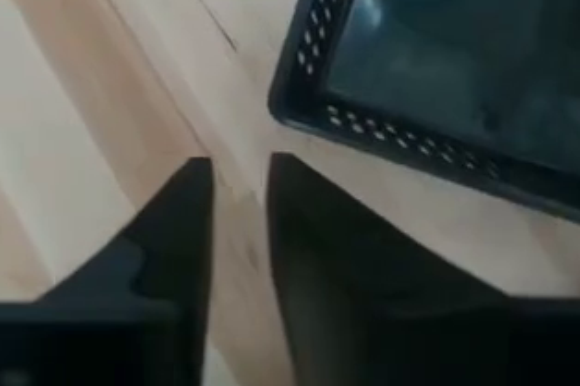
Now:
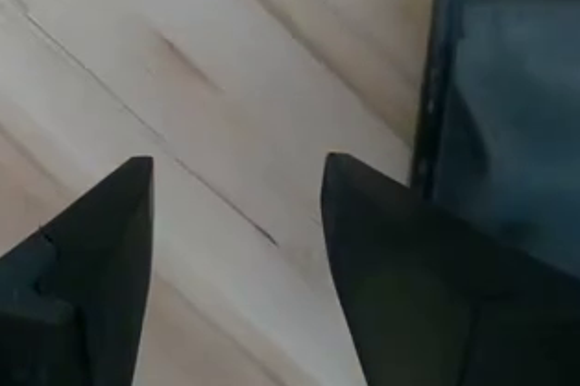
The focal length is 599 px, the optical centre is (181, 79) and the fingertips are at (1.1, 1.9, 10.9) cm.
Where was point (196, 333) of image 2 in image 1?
[169, 120]
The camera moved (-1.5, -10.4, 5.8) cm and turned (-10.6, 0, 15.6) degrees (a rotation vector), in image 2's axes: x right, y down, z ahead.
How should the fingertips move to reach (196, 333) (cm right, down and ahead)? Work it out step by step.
In image 1: (169, 120)
Lens distortion: small
Corrected for the turn = (169, 120) rotated by (10.6, 0, -15.6) degrees = (165, 12)
Parallax in y = 12 - 333 = -321 px
Pixels from centre = 12 - 79 = -67 px
Depth = (focal length · move down - pixels from centre · move ahead) / parallax = (599 · (-10.4) - (-67) · 5.8) / (-321) = (-6229.6 - (-388.6)) / (-321) = -5841 / (-321) = 18.2 cm
Right of the camera = (x - centre x) · depth / focal length = (196 - 181) · 18.2 / 599 = 0.5 cm
Down from the camera = (y - centre y) · depth / focal length = (333 - 79) · 18.2 / 599 = 7.7 cm
From the fingertips = (right, down, depth) - fingertips = (0.5, 7.7, 18.2) - (1.1, 1.9, 10.9) = (-0.6, 5.8, 7.3) cm
Between the fingers? no
